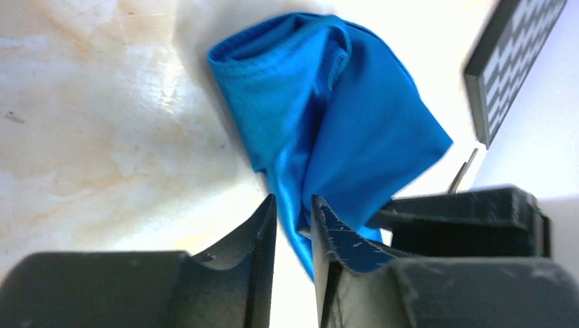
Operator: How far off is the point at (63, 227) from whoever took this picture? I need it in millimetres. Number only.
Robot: 106
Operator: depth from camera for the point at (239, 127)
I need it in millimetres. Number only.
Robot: 141
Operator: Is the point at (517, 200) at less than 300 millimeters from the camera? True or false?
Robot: True
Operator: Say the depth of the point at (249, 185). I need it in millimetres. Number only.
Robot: 166
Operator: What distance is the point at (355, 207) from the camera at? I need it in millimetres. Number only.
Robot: 182
